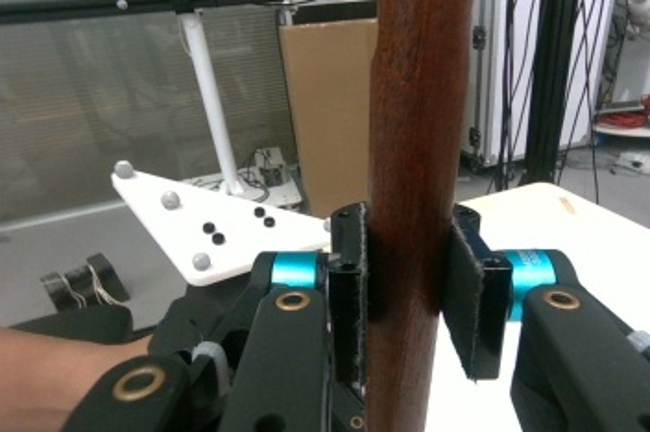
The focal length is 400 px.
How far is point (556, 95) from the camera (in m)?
1.28
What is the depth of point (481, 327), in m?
0.08
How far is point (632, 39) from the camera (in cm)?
254.0
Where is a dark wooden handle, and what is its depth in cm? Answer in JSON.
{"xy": [421, 60], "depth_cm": 7.3}
